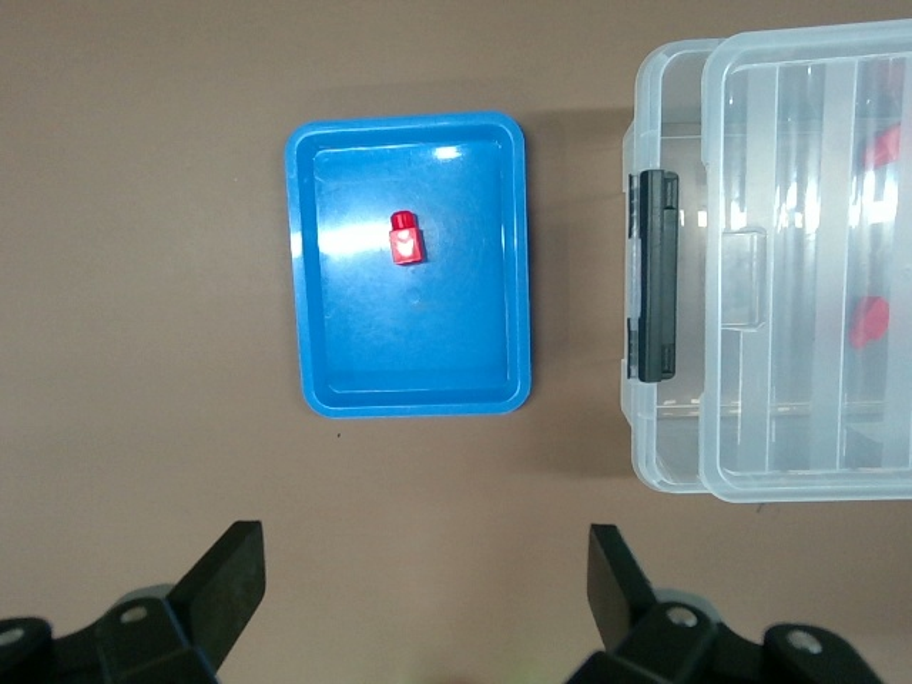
<question>If the camera swivels sideways, in which direction, right or left, does the black latch get centred before it is lost?</question>
<answer>right</answer>
<question>If this photo were rotated 360 degrees, which side would the black latch be on, right or left?</question>
<answer>right</answer>
